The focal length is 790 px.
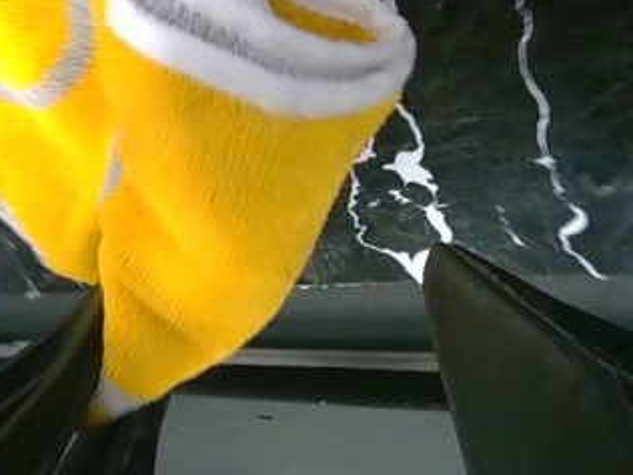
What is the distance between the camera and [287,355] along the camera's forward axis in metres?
0.257

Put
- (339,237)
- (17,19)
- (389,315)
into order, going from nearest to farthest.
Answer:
(17,19) < (339,237) < (389,315)

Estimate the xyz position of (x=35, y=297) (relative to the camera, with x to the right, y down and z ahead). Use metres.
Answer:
(-0.098, 0.021, 0.267)

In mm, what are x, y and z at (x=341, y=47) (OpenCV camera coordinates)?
(4, -32, 131)

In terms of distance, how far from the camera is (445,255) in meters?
0.146

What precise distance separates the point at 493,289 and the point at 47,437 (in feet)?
0.357

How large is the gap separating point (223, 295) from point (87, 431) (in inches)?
2.32

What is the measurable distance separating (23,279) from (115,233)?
11.2cm

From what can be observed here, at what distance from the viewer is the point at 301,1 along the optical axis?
0.142 metres

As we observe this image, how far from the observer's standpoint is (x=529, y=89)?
0.525ft

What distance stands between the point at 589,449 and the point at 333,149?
68 millimetres

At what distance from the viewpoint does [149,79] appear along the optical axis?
0.430ft

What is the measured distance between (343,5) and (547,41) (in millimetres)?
40

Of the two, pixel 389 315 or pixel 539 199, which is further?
pixel 389 315

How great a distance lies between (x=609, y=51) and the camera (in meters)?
0.150

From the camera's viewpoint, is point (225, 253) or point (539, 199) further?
point (539, 199)

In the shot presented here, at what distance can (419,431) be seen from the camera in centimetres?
23.7

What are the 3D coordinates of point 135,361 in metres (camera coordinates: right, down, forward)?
(-0.042, 0.029, 0.182)

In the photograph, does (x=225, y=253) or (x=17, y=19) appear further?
(x=17, y=19)

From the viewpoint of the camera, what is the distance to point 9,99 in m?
0.196

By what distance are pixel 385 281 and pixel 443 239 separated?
0.022m

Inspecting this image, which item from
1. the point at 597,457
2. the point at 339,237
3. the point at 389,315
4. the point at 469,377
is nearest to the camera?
the point at 597,457

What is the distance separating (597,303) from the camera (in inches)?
7.68
